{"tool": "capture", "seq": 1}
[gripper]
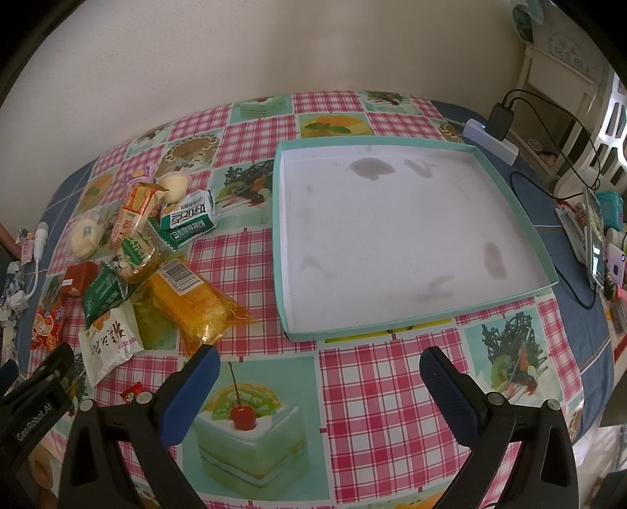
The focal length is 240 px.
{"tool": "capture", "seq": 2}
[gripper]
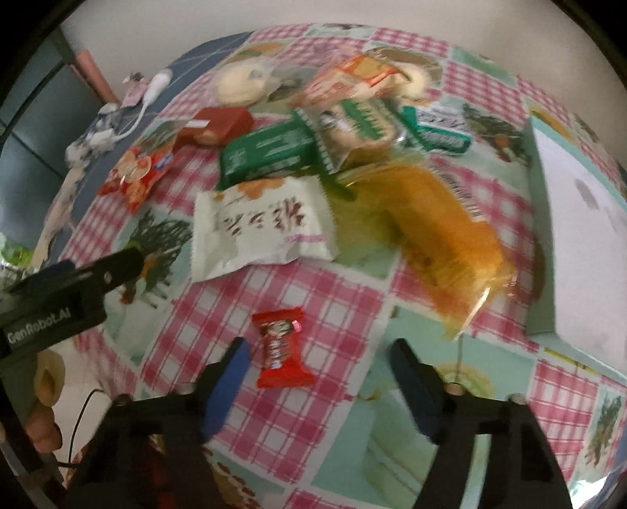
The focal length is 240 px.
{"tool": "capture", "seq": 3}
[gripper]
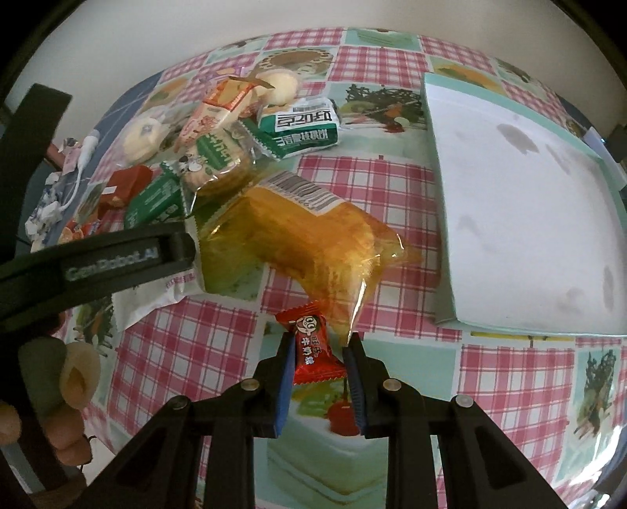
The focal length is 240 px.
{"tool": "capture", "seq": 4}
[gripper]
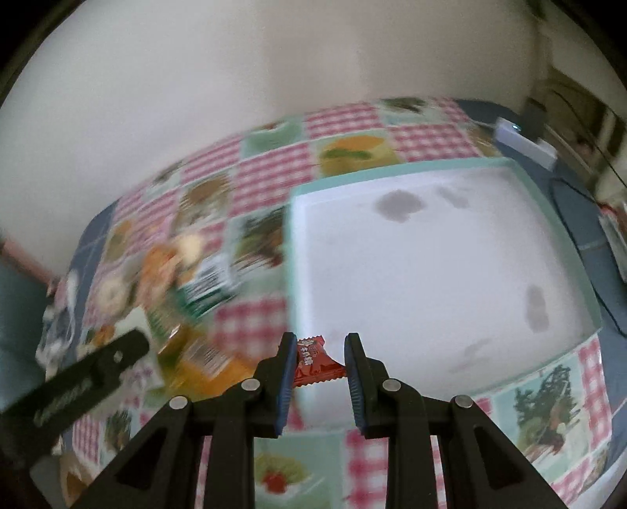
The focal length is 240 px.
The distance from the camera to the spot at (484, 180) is 22.6 cm.
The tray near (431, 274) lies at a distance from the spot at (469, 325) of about 5.6 cm.
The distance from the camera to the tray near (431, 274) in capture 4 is 19.5 cm.
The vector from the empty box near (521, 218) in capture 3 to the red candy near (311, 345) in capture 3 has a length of 17.2 cm.
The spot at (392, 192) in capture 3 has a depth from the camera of 14.9 cm.
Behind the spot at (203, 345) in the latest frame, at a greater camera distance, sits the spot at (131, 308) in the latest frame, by 8.9 cm.
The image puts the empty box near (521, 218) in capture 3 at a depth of 12.8 cm.
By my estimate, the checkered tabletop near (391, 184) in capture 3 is 15.1 cm from the camera.
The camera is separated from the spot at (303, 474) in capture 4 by 14.0 cm.
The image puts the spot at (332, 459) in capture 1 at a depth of 12.9 cm.
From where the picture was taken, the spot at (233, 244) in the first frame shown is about 22.3 cm away.
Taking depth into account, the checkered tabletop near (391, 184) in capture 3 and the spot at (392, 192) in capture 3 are 0.8 cm apart.
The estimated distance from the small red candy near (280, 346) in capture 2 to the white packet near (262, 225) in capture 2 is 6.4 cm.
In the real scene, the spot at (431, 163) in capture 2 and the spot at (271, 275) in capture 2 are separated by 11.0 cm, point to point.
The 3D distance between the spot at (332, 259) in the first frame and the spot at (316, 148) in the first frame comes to 15.3 cm.
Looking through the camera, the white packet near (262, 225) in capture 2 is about 12.7 cm away.
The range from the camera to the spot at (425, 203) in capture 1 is 24.0 cm.
